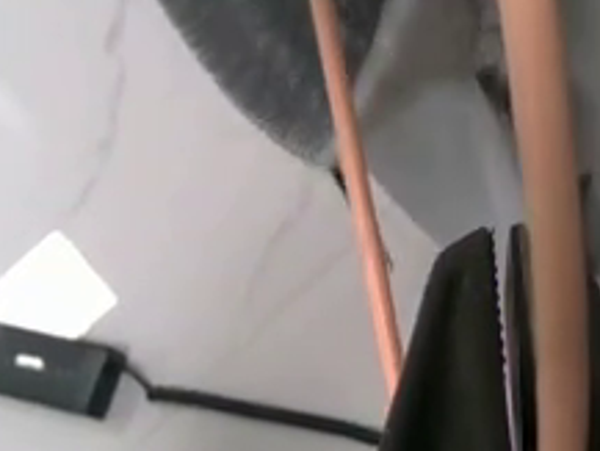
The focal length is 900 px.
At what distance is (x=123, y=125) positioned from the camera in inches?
57.83

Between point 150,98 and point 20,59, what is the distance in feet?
0.858

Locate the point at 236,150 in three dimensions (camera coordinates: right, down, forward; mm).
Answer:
(-92, -111, 1392)

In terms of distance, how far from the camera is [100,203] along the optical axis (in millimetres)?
1417

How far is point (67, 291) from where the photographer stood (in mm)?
1365

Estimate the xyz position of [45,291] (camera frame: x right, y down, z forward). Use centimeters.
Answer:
(-36.9, 10.0, 137.6)

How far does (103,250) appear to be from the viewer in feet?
4.528

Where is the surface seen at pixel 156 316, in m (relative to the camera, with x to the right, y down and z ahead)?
(-0.200, 0.132, 1.306)

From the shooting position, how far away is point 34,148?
1.495m

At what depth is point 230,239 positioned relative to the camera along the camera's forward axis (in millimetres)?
1328

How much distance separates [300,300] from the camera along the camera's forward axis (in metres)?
1.256

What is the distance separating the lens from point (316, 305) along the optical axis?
1.247 m

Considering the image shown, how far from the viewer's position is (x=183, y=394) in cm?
123.8
